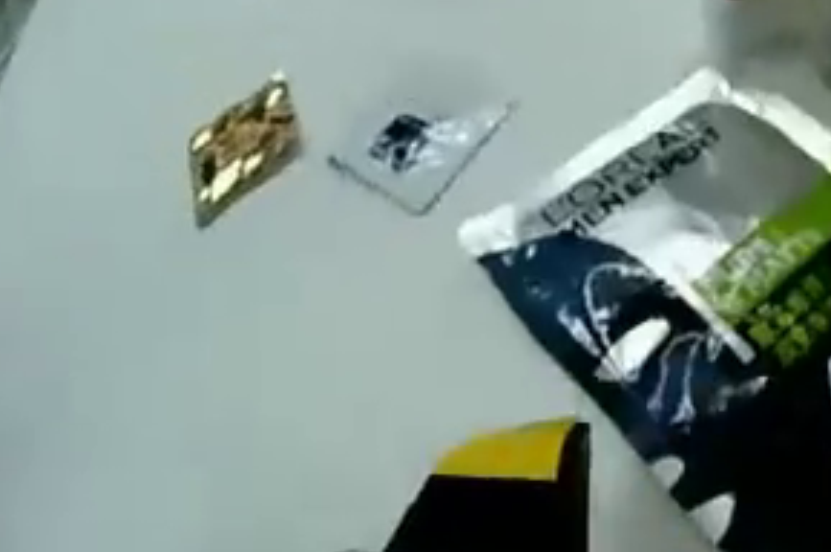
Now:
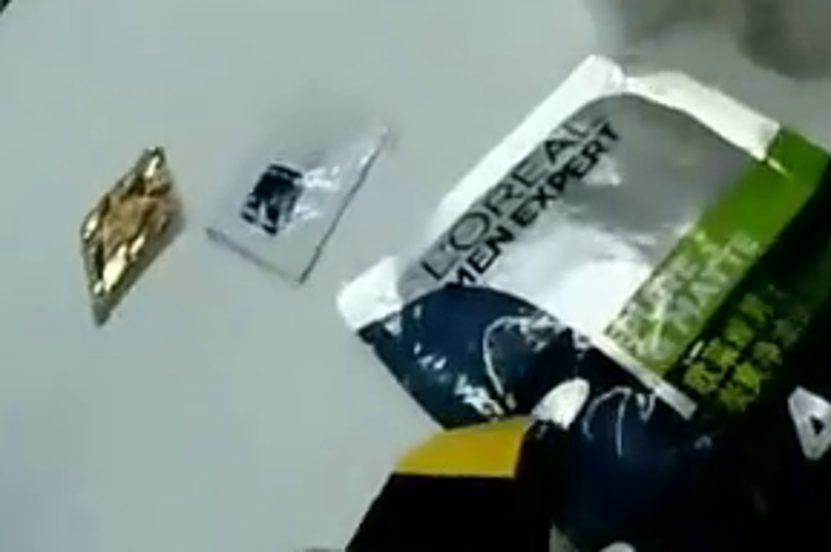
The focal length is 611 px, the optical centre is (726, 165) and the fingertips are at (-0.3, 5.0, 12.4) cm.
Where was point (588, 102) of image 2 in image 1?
[696, 105]
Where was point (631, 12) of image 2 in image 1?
[740, 34]
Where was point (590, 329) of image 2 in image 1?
[679, 281]
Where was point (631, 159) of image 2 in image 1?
[727, 157]
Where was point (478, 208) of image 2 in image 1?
[595, 176]
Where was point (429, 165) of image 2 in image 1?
[549, 134]
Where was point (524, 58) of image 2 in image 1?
[643, 58]
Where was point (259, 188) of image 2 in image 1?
[389, 130]
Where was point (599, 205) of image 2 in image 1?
[697, 188]
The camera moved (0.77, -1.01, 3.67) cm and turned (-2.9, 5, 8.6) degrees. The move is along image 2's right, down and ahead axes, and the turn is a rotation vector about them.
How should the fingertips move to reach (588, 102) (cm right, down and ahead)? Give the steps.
In image 1: (696, 105)
Lens distortion: too large to triangulate
Depth by eye ≈ 17.5 cm
Right of the camera = (x − centre x) × depth / focal length = (588 − 726) × 17.5 / 611 = -4.0 cm
Down from the camera = (y − centre y) × depth / focal length = (102 − 165) × 17.5 / 611 = -1.8 cm
From the fingertips = (right, down, depth) − fingertips = (-4.0, -1.8, 17.5) − (-0.3, 5.0, 12.4) = (-3.7, -6.8, 5.1) cm
Between the fingers? no
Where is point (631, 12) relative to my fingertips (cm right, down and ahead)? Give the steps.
In image 1: (740, 34)
Lens distortion: too large to triangulate
Depth by eye ≈ 18.7 cm
Right of the camera = (x − centre x) × depth / focal length = (631 − 726) × 18.7 / 611 = -2.9 cm
Down from the camera = (y − centre y) × depth / focal length = (12 − 165) × 18.7 / 611 = -4.7 cm
From the fingertips = (right, down, depth) − fingertips = (-2.9, -4.7, 18.7) − (-0.3, 5.0, 12.4) = (-2.6, -9.7, 6.3) cm
Between the fingers? no
